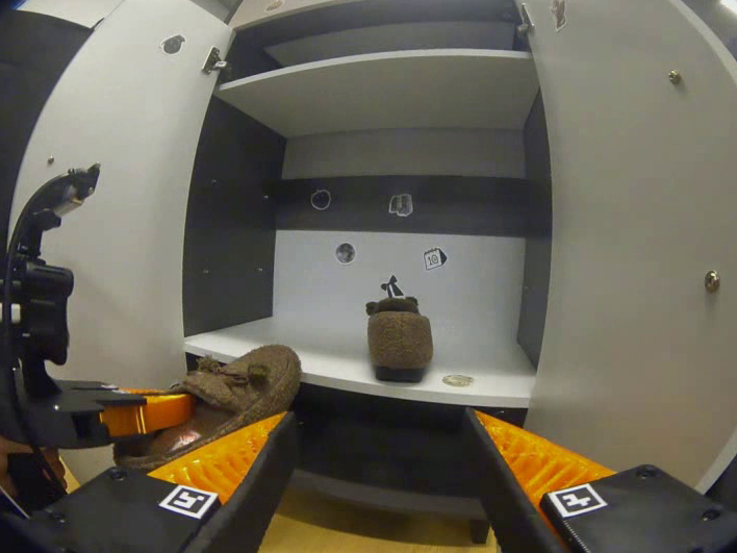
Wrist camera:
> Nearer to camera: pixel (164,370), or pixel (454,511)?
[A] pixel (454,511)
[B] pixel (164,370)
[A] pixel (454,511)
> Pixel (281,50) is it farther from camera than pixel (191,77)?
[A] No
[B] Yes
[B] Yes
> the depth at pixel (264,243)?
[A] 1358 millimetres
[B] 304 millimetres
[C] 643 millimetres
[C] 643 millimetres
